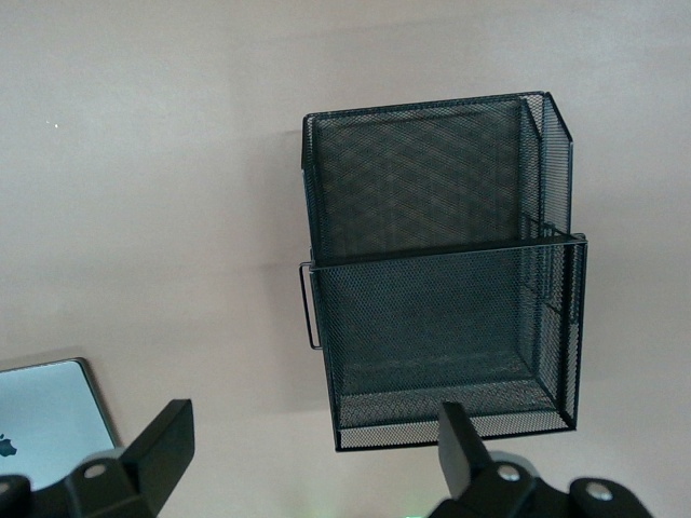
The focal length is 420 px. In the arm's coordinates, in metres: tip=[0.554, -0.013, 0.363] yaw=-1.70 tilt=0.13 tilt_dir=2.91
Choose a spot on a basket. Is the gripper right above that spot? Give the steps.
Basket: at (488, 194)
Where the gripper would land: (337, 266)
Offset right in the image ≈ 0.179 m
Offset up in the image ≈ 0.052 m
Image right, in the arm's axes = (cos(yaw), sin(yaw)) = (cos(-1.70), sin(-1.70)) = (-0.129, -0.992)
Image up, in the arm's axes = (-sin(yaw), cos(yaw)) = (0.992, -0.129)
Move = offset right · image right + offset up · image up = 0.179 · (-0.129, -0.992) + 0.052 · (0.992, -0.129) = (0.028, -0.184) m
Target = tip + move = (0.554, -0.013) + (0.028, -0.184) = (0.582, -0.197) m
Distance to move = √(0.028² + (-0.184)²) = 0.186 m
Lined up (within 0.02 m)? 0.186 ≥ 0.02, so no
